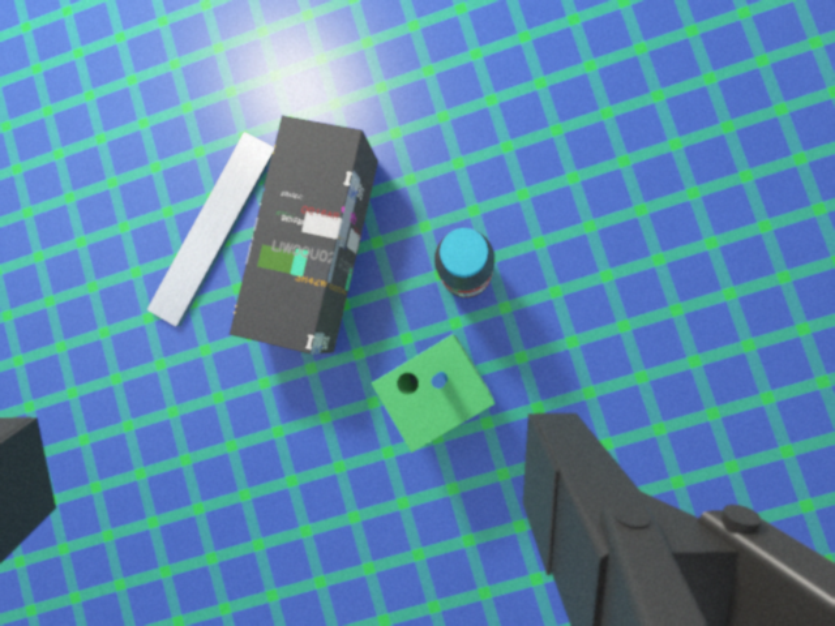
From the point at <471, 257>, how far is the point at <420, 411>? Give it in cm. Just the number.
11.0
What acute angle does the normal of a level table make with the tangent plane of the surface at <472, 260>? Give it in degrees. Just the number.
89
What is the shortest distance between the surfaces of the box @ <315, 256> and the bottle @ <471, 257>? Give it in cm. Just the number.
7.2
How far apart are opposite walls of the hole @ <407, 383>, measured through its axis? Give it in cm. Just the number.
1.6
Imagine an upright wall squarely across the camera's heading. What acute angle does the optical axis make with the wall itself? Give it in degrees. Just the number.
7
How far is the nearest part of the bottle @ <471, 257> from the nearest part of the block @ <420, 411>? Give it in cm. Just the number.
3.2
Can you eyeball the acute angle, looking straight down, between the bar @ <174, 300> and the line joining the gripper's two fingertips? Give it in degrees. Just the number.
61
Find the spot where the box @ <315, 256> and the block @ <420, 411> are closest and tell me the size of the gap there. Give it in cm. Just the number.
5.0
